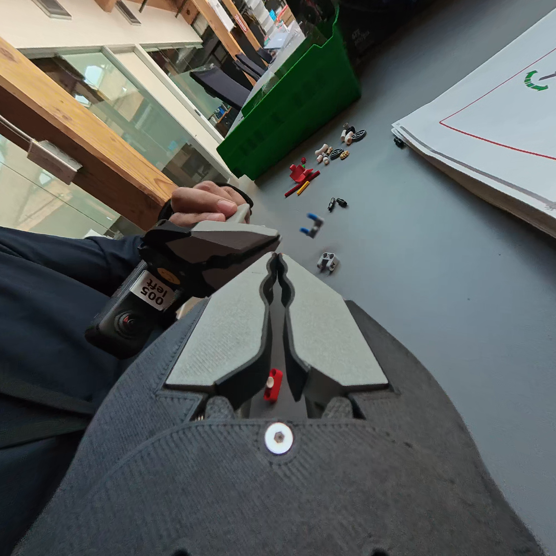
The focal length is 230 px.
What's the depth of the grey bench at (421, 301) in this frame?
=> 14.5 centimetres
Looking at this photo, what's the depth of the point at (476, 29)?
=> 26.9 centimetres
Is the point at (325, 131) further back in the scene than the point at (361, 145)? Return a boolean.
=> True
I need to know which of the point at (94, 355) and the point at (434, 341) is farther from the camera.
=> The point at (94, 355)
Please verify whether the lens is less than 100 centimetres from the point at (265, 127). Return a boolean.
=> True
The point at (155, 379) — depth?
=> 6.6 centimetres
